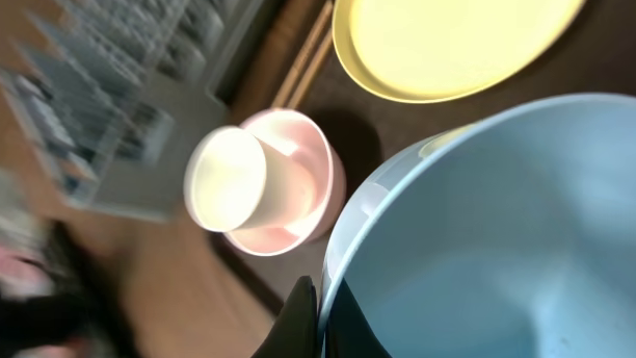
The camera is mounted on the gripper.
[request] Is the separation between the light blue bowl located at (x=504, y=254) and the camera under 0.3 m? Answer yes or no.
[reply] yes
[request] please estimate depth for the point at (x=431, y=322)
[reply] Depth: 0.136 m.
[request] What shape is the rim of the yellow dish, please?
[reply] The visible part of its rim is smoothly curved and rounded.
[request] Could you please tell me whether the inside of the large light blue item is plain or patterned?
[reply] Plain, with no pattern
[request] Taking depth into account, what's the distance between the light blue bowl located at (x=504, y=254) and the point at (x=431, y=322)?
[reply] Close to 0.040 m.
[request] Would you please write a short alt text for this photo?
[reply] A close-up wrist-camera view of a light blue bowl at a black gripper, with pink and yellow dishes and a blurry grey rack behind it.
